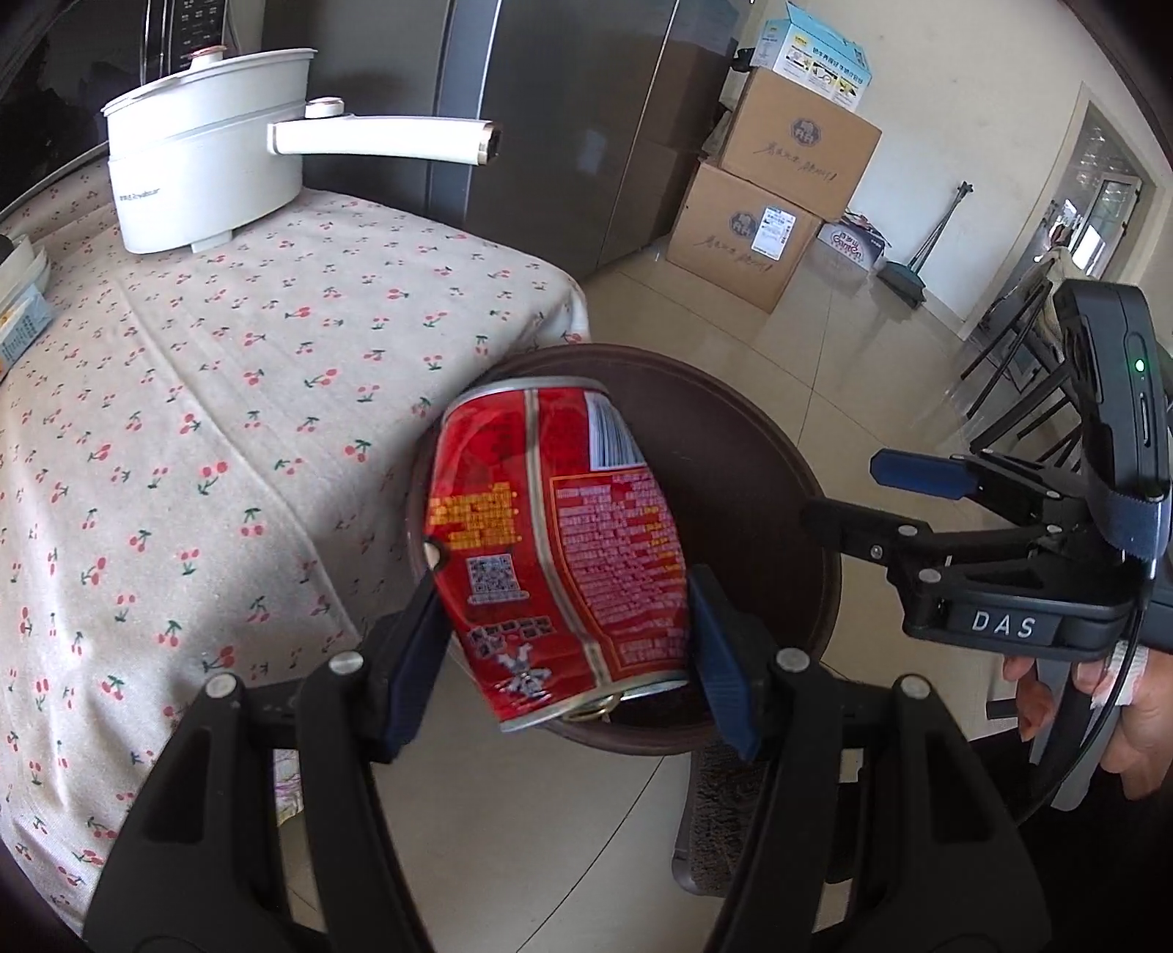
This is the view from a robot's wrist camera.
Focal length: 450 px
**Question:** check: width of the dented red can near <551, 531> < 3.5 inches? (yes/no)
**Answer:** Yes

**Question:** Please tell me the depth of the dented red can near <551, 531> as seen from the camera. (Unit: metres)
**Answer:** That's 0.102 metres.

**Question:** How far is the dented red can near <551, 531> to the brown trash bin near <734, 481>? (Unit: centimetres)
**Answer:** The distance is about 26.8 centimetres.

